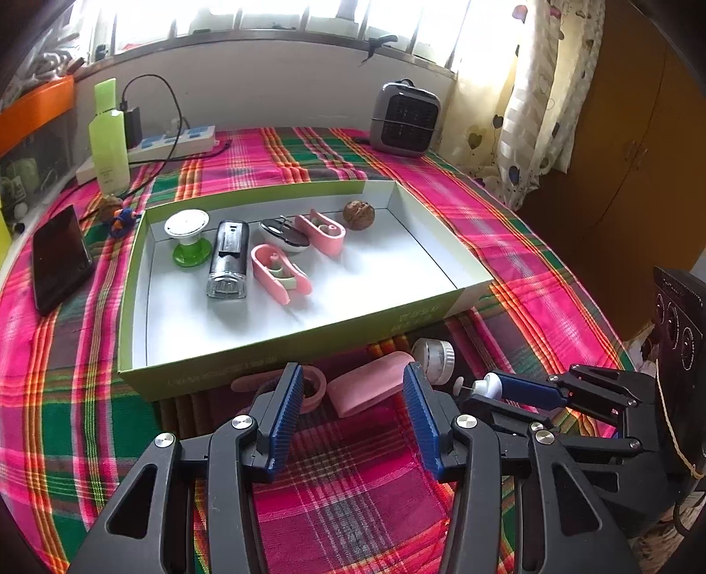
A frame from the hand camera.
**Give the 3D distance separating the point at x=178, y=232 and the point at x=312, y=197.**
12.3 cm

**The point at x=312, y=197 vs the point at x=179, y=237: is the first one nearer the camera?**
no

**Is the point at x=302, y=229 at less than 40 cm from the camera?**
yes

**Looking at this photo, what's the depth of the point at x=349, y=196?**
24.9 cm

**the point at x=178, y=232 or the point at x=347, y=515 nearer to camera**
the point at x=347, y=515

